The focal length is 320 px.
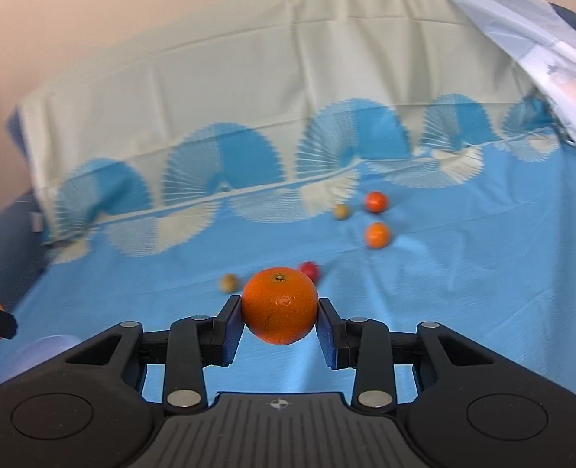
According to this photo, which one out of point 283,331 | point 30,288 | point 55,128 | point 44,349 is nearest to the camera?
point 283,331

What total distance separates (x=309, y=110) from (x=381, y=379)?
650 millimetres

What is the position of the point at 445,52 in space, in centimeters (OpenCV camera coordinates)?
(38.2, -43.3, 62.5)

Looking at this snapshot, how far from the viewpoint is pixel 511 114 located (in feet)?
2.217

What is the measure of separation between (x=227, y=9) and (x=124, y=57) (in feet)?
0.809

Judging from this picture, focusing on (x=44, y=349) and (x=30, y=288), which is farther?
(x=30, y=288)

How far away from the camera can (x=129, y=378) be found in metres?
0.066

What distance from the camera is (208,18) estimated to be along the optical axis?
559 mm

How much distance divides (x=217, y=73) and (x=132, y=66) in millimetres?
191

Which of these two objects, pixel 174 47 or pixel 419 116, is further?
pixel 419 116

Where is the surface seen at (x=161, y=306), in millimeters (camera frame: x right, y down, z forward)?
(-183, 105, 436)

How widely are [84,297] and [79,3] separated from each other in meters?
0.740

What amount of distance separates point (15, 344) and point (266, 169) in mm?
609

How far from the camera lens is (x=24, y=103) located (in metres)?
0.562

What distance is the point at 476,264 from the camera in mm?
371

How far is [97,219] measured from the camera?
0.646 m

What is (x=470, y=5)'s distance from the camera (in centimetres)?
55.0

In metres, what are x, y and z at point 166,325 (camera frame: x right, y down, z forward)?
(-0.163, 0.123, 0.402)

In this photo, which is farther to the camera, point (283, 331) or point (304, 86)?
point (304, 86)

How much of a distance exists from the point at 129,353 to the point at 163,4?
814 mm

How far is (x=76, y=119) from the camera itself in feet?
1.914

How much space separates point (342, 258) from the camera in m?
0.447

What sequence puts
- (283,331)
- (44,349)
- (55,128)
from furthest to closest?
(55,128), (44,349), (283,331)
